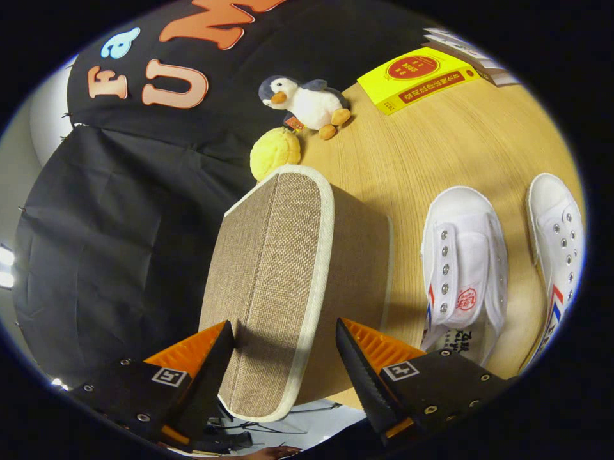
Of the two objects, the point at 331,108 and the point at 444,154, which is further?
the point at 331,108

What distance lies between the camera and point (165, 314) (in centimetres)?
77.1

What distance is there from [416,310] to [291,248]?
0.173m

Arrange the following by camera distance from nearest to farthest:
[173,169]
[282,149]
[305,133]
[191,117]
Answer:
[282,149] → [305,133] → [191,117] → [173,169]

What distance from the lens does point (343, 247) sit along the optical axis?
0.583 feet

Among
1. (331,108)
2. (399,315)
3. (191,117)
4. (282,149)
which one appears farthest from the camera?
(191,117)

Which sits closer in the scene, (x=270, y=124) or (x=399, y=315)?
(x=399, y=315)

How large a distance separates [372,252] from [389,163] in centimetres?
18.4

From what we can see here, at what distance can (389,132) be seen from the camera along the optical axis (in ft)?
1.032

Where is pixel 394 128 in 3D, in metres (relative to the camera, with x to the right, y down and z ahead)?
(0.159, -0.205, 0.306)

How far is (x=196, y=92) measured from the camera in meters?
0.555

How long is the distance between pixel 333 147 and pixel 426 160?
0.785 ft

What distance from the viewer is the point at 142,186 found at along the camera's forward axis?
0.785 m

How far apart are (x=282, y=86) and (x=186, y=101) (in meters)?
0.555

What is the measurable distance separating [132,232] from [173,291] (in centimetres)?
39.2

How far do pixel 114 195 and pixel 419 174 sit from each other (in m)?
1.177

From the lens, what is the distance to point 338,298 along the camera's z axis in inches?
6.32

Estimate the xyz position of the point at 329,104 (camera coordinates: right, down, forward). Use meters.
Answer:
(0.060, -0.315, 0.381)

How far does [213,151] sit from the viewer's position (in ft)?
3.079

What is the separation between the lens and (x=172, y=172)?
2.816ft

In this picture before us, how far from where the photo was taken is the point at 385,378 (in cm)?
6.5

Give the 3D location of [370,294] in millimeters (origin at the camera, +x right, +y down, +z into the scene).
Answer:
(67, 75, 201)

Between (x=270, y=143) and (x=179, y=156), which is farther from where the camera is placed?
(x=179, y=156)
